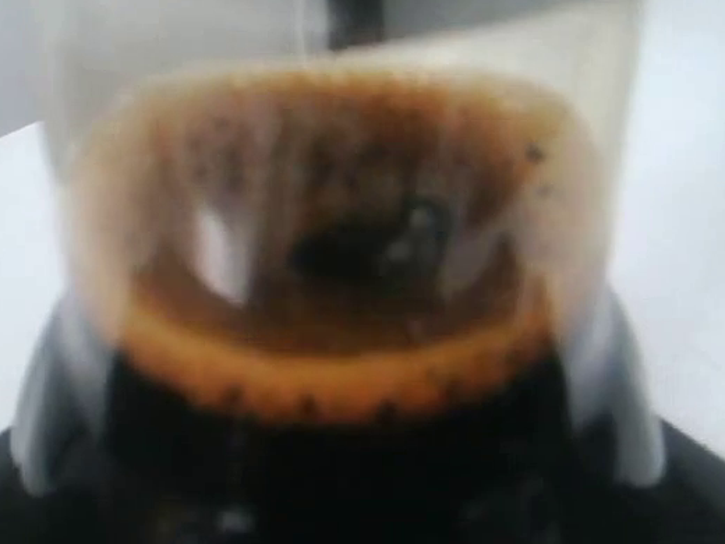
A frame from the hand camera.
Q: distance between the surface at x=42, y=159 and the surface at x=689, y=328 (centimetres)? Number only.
34.5
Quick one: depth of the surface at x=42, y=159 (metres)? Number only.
0.388
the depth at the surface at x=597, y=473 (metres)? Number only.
0.109
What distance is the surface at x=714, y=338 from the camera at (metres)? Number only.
0.294
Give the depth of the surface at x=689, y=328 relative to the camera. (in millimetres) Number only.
298
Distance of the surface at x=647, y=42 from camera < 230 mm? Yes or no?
no
